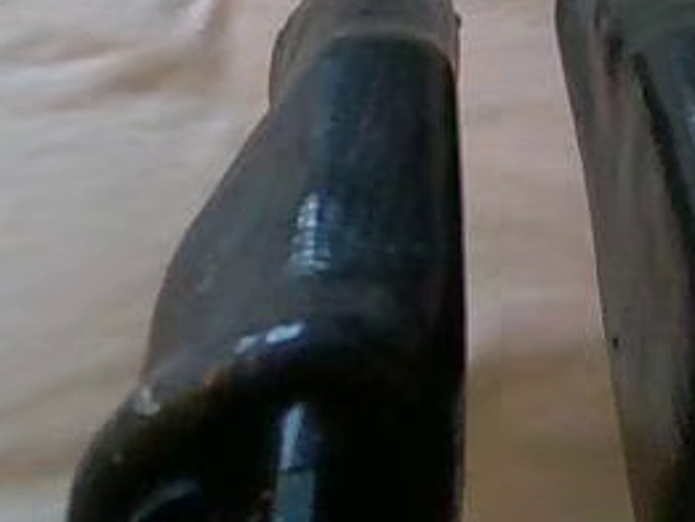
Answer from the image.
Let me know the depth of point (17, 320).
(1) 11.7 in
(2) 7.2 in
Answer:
(1)
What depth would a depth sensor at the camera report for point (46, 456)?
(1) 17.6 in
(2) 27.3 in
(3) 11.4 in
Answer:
(3)
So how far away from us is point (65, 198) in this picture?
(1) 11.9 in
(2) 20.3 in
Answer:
(1)
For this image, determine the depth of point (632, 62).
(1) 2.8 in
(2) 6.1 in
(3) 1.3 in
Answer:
(1)
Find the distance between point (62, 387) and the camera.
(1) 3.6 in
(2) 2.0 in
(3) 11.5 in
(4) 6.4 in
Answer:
(3)
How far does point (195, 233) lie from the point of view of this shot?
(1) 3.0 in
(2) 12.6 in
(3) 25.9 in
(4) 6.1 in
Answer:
(1)
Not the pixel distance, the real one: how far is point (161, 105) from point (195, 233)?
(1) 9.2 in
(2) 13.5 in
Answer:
(1)
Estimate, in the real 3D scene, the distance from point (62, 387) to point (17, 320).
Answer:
0.9 in.
